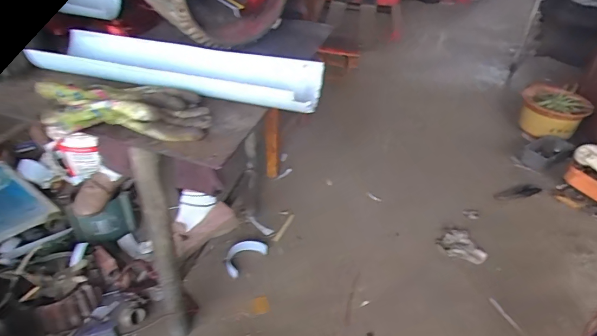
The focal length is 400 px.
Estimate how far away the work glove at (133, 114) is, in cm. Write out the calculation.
Edges: (39, 94), (209, 109)
True size ≈ 25.2 cm
Size in pixels = sqrt((209 - 39)^2 + (109 - 94)^2) = 171 px
Distance from the camera = focal length * true size / size in pixels = 400 * 25.2 / 171 = 58.9 cm
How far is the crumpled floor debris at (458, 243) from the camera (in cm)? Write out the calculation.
Edges: (444, 228), (477, 264)
True size ≈ 15.8 cm
Size in pixels = sqrt((477 - 444)^2 + (264 - 228)^2) = 49 px
Distance from the camera = focal length * true size / size in pixels = 400 * 15.8 / 49 = 129.0 cm
